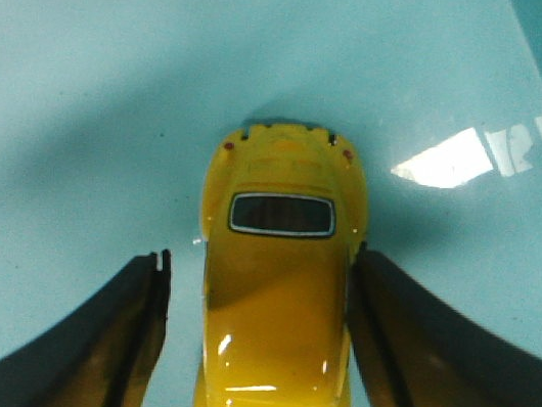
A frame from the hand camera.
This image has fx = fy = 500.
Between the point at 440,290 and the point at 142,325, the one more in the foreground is the point at 142,325.
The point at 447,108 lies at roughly 14.9 centimetres from the camera.
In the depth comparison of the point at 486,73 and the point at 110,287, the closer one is the point at 110,287.
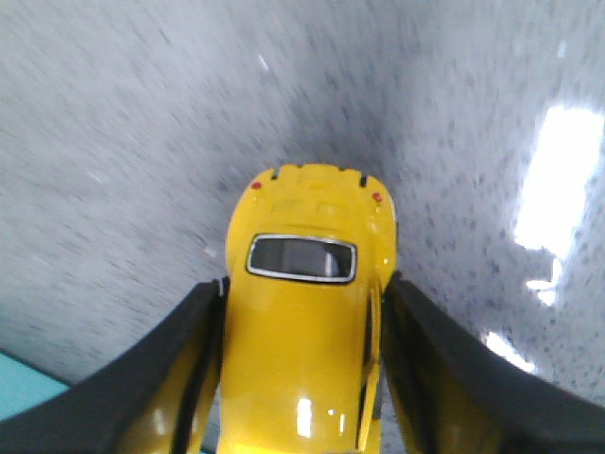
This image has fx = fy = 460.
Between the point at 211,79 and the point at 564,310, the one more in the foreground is the point at 564,310.
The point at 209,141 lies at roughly 20.5 centimetres from the camera.
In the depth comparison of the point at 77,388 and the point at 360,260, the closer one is the point at 77,388.
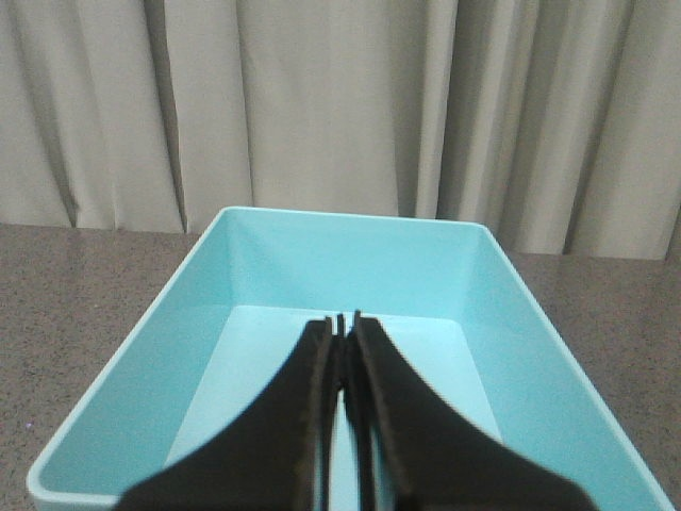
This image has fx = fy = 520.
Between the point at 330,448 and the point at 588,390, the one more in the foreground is the point at 330,448.
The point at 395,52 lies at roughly 60.1 centimetres from the camera.
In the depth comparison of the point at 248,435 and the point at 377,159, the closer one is the point at 248,435.
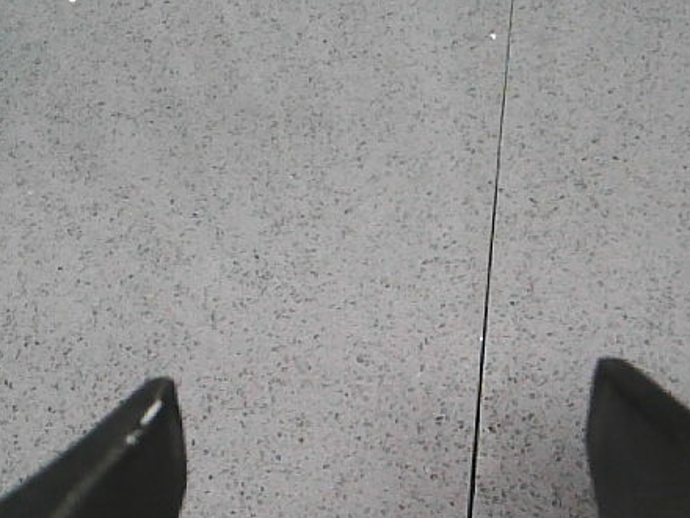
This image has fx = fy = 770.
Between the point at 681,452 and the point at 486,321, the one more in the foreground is the point at 681,452.
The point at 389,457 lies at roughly 34.8 centimetres from the camera.
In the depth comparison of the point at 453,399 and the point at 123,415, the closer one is the point at 123,415.
